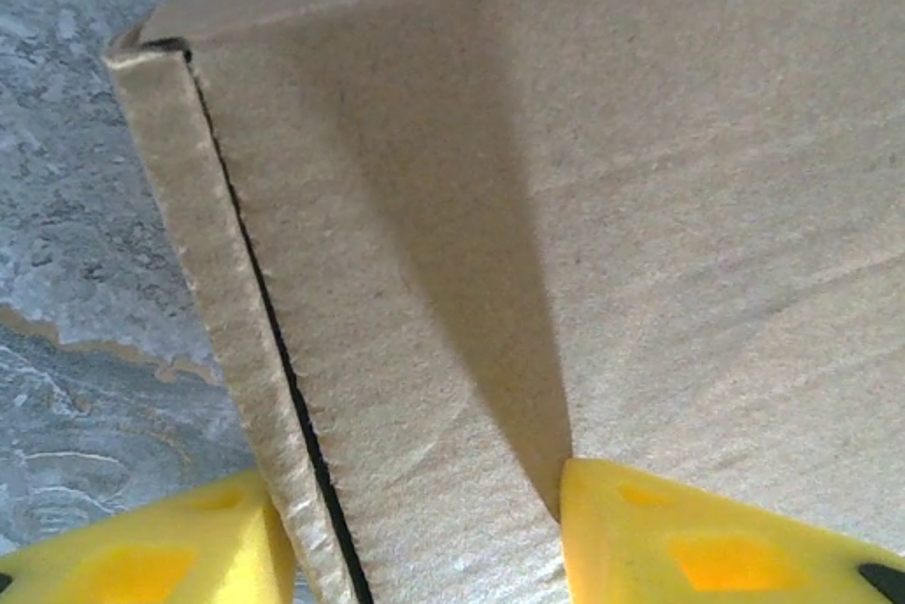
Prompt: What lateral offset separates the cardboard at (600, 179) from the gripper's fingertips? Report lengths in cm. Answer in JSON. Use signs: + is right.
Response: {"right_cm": 1.9}

